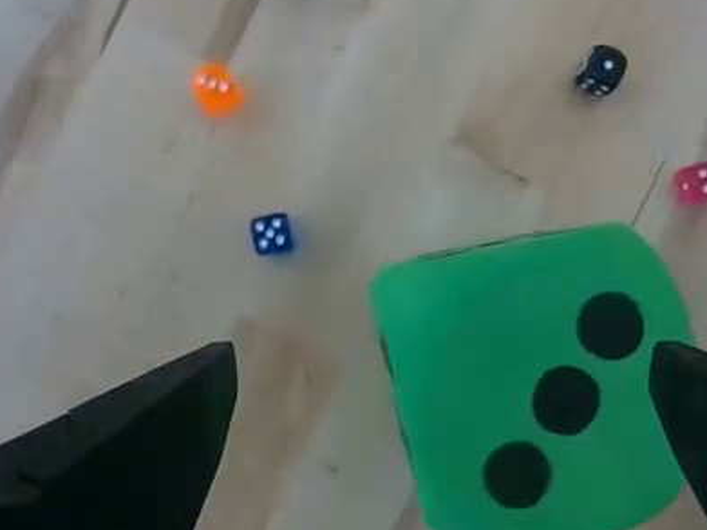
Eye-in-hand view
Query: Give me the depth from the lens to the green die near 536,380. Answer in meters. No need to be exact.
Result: 0.14
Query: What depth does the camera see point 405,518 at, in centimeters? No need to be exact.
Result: 22
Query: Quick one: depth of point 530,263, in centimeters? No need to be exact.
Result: 14
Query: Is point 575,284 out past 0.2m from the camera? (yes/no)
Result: no
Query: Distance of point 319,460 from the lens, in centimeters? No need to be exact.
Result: 22
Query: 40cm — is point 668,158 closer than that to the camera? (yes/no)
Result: yes
